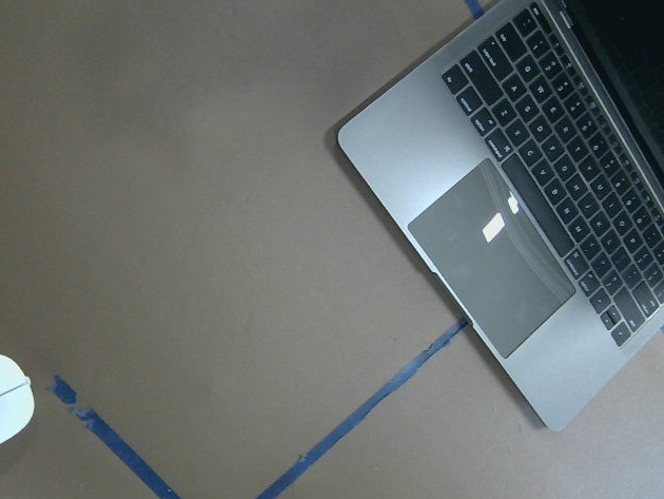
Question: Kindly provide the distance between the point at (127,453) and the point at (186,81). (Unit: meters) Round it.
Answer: ~0.25m

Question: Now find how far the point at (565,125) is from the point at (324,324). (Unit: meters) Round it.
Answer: ~0.25m

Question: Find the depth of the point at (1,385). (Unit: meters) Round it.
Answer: Maybe 0.29m.

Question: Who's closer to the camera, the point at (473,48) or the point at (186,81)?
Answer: The point at (186,81) is closer to the camera.

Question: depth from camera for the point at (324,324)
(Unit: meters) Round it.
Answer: 0.36m.

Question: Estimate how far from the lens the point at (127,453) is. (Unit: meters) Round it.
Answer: Somewhere near 0.33m.

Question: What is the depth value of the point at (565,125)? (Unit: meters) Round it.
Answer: I'd estimate 0.39m.

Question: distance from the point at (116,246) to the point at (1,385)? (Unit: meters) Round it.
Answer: About 0.11m apart.

